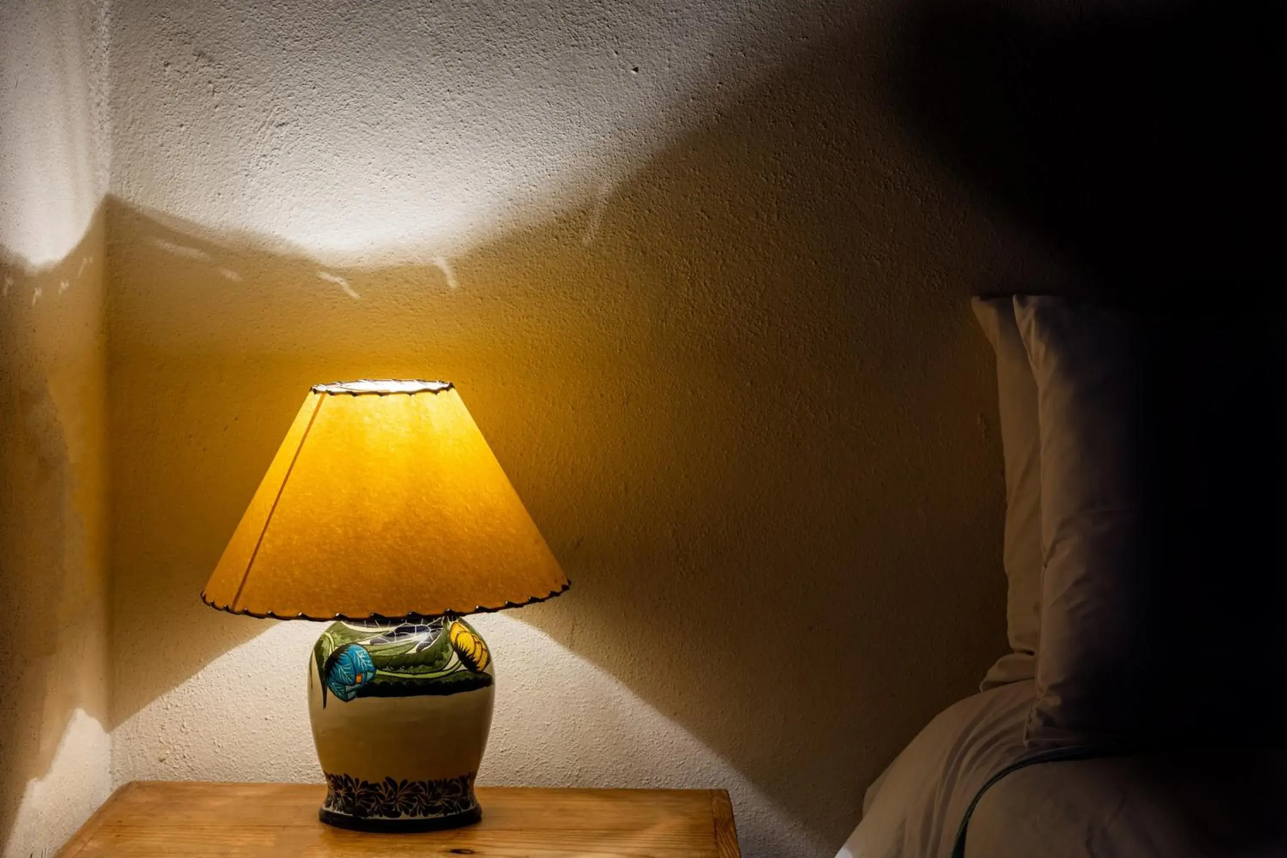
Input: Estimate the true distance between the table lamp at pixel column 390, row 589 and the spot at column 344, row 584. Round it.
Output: Roughly 4cm.
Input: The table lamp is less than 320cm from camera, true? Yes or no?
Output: Yes.
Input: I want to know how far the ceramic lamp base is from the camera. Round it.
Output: Roughly 176cm.
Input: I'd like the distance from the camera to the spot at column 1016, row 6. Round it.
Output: Roughly 199cm.
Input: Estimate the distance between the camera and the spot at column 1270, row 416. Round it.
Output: Roughly 171cm.
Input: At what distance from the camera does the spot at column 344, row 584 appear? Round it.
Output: Roughly 170cm.
